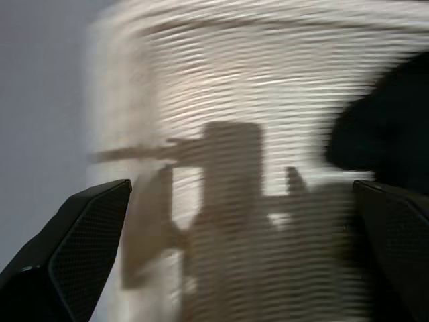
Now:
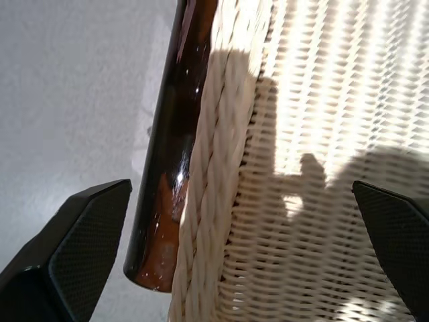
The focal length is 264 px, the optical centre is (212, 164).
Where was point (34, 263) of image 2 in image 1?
on the gripper
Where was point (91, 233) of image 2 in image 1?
on the gripper
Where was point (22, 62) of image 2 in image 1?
out of view
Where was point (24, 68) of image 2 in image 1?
out of view
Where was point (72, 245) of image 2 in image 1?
on the gripper
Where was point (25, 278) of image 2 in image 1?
on the gripper
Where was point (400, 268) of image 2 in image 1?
on the gripper
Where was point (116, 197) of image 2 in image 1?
on the gripper
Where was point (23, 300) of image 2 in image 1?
on the gripper
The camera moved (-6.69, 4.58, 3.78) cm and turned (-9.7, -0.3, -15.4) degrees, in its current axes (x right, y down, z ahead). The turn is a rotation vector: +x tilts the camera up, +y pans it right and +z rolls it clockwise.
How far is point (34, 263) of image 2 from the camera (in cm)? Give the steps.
Same point in image 1: it moves with the camera, so can't triangulate
Depth by eye ≈ 6.1 cm
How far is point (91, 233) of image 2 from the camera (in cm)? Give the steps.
Same point in image 1: it moves with the camera, so can't triangulate
Depth by eye ≈ 8.1 cm
